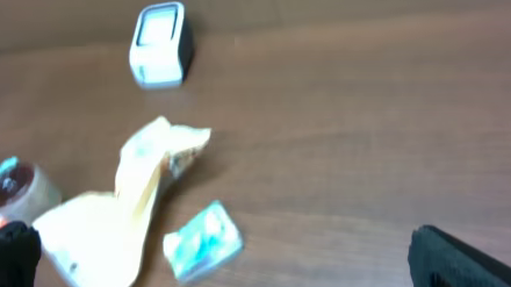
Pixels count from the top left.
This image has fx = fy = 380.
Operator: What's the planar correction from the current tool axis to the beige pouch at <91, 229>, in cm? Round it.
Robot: It's 16 cm left and 23 cm down in the gripper's frame.
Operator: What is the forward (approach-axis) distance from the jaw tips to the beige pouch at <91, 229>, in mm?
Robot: Close to 254 mm.
